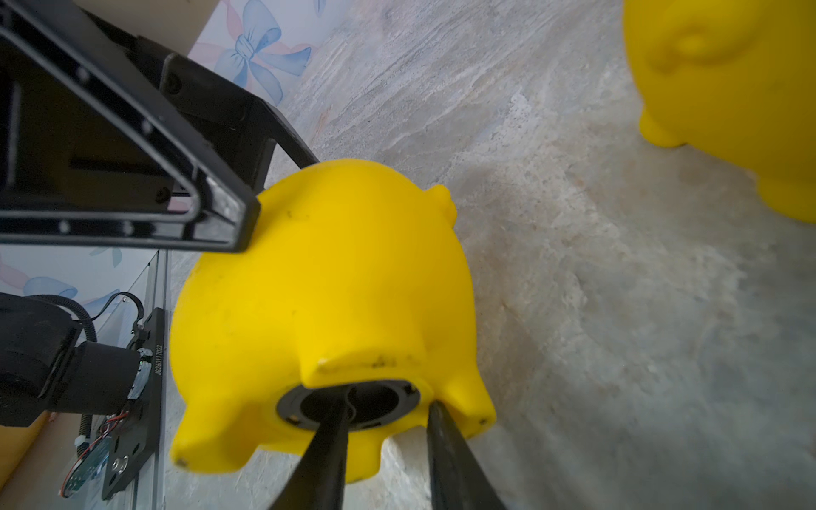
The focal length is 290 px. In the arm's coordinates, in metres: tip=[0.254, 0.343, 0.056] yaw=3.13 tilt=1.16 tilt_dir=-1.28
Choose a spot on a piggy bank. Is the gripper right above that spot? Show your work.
Piggy bank: at (721, 57)
Spot straight below the gripper: (392, 417)
Offset right in the image ≈ 0.104 m
Offset up in the image ≈ 0.058 m
Image right, in the arm's axes = (cos(yaw), sin(yaw)) = (cos(3.13), sin(3.13)) = (-1.000, 0.012)
Image up, in the arm's axes = (-sin(yaw), cos(yaw)) = (-0.012, -1.000)
Move = offset right * image right + offset up * image up = 0.104 * (-1.000, 0.012) + 0.058 * (-0.012, -1.000) = (-0.105, -0.057) m
Goal = tip + move = (0.254, 0.343) + (-0.105, -0.057) = (0.149, 0.286) m
Distance to move = sqrt((-0.105)^2 + (-0.057)^2) = 0.119 m
Lined up (within 0.02 m)? 0.119 >= 0.02, so no
